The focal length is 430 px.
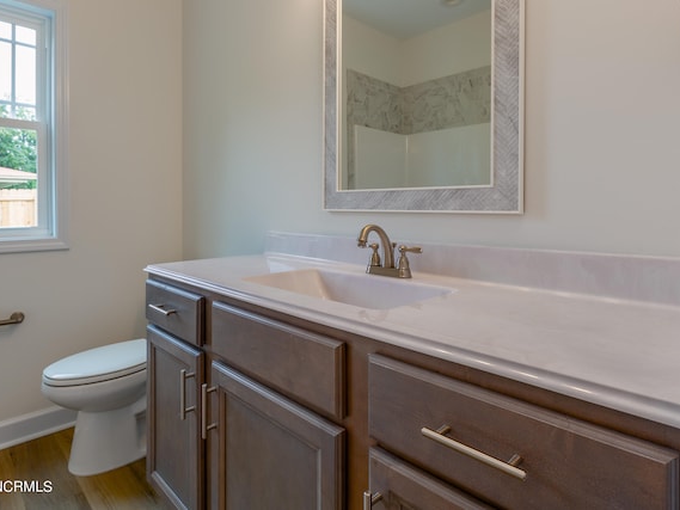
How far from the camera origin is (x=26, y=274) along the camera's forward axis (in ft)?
6.59

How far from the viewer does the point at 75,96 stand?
210cm

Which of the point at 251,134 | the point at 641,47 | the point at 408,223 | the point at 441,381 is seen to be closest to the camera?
the point at 441,381

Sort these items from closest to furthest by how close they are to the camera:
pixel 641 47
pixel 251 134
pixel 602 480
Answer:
pixel 602 480
pixel 641 47
pixel 251 134

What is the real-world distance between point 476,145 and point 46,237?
2.04 m

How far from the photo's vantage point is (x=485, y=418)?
606mm

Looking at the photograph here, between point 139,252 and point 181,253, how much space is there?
0.80 ft

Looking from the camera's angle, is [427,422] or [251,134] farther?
[251,134]

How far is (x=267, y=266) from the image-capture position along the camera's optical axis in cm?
151

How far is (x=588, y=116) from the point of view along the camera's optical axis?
1040mm

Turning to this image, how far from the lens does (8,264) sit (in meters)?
1.96

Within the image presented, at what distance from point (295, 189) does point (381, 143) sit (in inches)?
18.0

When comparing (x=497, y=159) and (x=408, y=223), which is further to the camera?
(x=408, y=223)

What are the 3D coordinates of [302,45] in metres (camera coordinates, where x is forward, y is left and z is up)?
(1.75, 0.15, 0.85)

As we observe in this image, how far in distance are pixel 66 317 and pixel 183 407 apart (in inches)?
49.1

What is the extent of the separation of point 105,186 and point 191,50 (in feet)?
2.93

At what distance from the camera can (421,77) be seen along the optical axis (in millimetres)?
1365

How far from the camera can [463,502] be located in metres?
0.64

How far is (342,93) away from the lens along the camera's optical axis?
1591 mm

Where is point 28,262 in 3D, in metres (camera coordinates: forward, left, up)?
(2.01, 1.49, -0.03)

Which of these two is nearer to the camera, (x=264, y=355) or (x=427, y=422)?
(x=427, y=422)

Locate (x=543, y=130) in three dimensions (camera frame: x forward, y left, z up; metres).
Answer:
(1.11, -0.52, 0.32)

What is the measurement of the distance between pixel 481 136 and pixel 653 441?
921 millimetres
